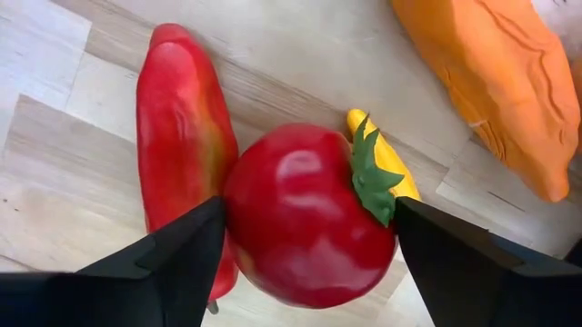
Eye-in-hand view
<question>If a person looks straight into the lens, is the orange pepper at column 492, row 91 on their right side relative to the calyx?
A: no
B: yes</question>
<answer>A</answer>
<question>Loading items starting from the right side of the image, is the long red pepper at column 182, row 136 loaded after or before the red tomato at column 305, row 226?
A: after
B: before</question>
<answer>A</answer>
<question>If a robot sorting these two by position mixed up its rule and ordered them left-to-right instead of right-to-left, which comes first, the long red pepper at column 182, row 136 or the calyx?
A: the long red pepper
B: the calyx</question>
<answer>A</answer>
<question>In a mirror-image copy of this picture, where would the red tomato at column 305, row 226 be relative to the orange pepper at column 492, row 91: left or right?
A: left
B: right</question>
<answer>B</answer>
